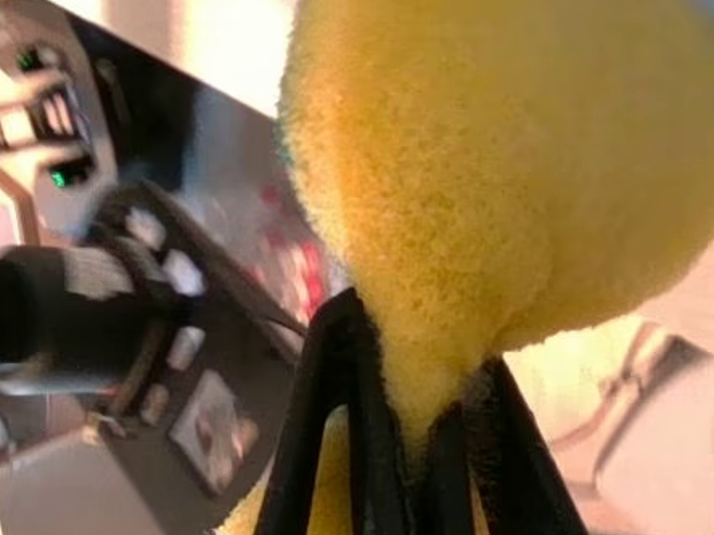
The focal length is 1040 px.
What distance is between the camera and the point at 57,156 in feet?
7.94

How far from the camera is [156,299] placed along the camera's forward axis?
0.60 m

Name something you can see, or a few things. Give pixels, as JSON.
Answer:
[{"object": "sponge", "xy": [507, 108]}]

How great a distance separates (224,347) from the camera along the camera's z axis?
58.6 cm

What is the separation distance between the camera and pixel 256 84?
0.46 m

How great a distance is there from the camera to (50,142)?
7.808 ft

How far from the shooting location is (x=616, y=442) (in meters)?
1.26
